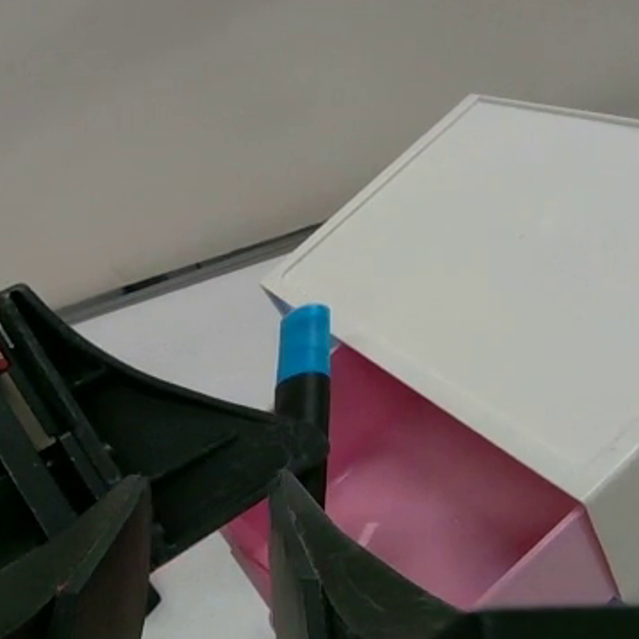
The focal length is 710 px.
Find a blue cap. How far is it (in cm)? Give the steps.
Position in the image: (304, 341)
Edge pixels: (281, 341), (329, 344)
Size in the image = sqrt((329 - 281)**2 + (344 - 341)**2) = 48 px
Actual size ~ 1.8 cm
Distance from the camera = focal length * actual size / size in the image = 710 * 1.8 / 48 = 26.6 cm
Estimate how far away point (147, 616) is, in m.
0.50
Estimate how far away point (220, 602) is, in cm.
47.8
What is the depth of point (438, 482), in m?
0.35
